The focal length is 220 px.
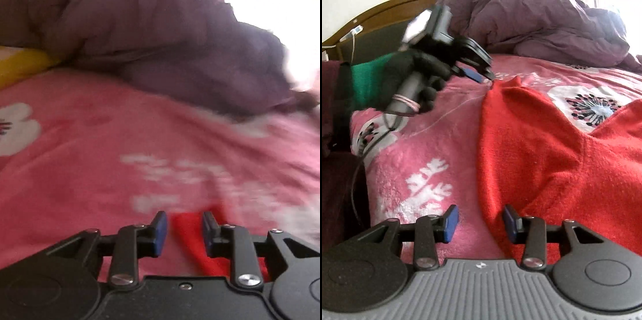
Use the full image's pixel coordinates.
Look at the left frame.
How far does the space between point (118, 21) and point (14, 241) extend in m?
0.456

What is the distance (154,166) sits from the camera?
282 mm

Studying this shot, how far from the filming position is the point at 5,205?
0.164m

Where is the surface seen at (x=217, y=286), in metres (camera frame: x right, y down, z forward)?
(0.017, 0.039, 0.056)

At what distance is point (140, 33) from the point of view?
0.437m

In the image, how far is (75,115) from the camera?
338mm

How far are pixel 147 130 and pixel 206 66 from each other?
269mm

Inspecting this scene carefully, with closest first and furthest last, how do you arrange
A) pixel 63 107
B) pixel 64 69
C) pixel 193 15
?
pixel 63 107 → pixel 193 15 → pixel 64 69

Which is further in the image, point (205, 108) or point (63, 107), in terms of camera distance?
point (205, 108)

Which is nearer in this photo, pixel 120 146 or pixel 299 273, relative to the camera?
pixel 299 273

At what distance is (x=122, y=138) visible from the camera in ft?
1.045

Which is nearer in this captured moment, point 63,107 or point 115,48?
point 63,107

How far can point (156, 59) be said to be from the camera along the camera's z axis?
0.480m

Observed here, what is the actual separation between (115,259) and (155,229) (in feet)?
0.117

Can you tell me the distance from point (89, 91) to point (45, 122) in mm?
167

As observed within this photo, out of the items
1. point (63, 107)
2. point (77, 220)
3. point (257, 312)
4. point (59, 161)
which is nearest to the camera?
point (257, 312)

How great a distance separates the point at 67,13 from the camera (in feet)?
1.208

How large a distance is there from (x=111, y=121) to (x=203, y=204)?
0.207 metres

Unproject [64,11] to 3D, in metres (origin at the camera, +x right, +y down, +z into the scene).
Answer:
(-0.227, -0.332, 0.365)

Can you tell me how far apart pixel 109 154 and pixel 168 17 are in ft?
1.196

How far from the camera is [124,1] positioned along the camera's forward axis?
37.7cm

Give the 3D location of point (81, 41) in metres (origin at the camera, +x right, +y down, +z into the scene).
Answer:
(-0.197, -0.283, 0.441)

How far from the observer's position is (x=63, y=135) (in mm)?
286
